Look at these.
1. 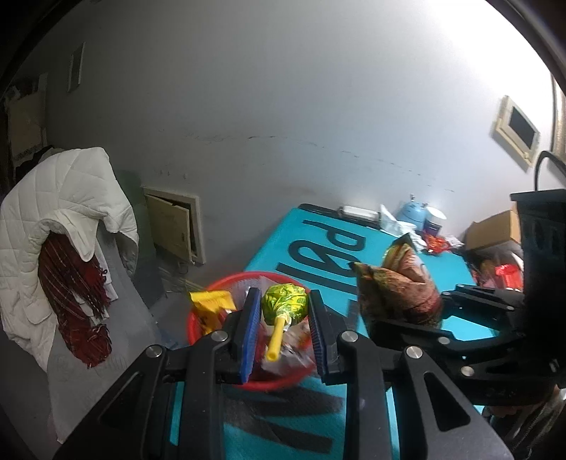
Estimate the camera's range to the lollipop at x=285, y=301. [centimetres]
10.7 centimetres

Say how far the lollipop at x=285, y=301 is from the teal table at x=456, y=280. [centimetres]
56.6 centimetres

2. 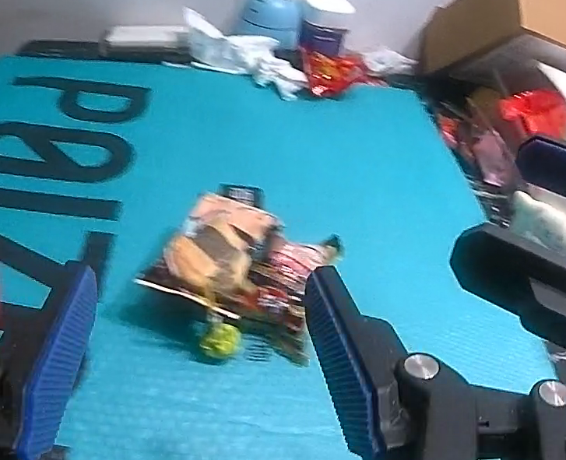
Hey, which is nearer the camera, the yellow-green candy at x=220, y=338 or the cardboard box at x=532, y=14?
the yellow-green candy

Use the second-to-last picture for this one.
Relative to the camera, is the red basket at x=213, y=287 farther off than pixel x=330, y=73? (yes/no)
no

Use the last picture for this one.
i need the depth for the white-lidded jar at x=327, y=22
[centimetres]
59.1 centimetres

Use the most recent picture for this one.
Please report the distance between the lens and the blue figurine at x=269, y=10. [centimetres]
56.5 centimetres

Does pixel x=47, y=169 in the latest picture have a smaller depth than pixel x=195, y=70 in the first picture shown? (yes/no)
yes

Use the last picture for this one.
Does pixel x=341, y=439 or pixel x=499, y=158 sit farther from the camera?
pixel x=499, y=158

